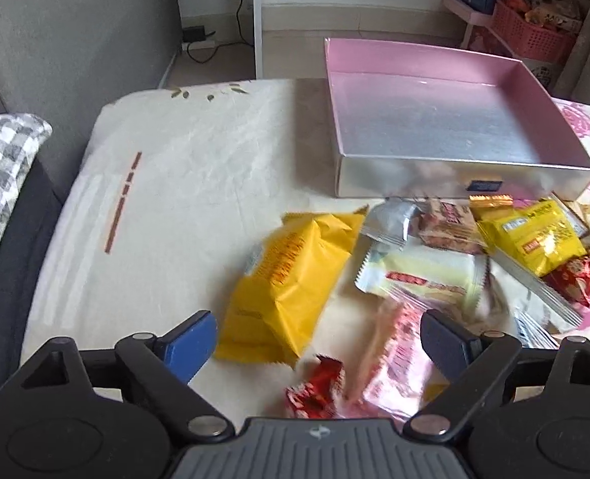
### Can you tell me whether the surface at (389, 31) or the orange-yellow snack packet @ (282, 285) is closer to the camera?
The orange-yellow snack packet @ (282, 285).

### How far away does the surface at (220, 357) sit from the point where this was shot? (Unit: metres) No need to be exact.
0.22 m.

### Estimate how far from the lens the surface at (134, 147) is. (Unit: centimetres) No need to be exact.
33 cm.

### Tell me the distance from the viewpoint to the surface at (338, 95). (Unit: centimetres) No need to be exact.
38 cm.

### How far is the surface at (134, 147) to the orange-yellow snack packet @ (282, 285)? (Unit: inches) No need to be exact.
9 in.

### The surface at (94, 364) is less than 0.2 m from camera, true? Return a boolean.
True

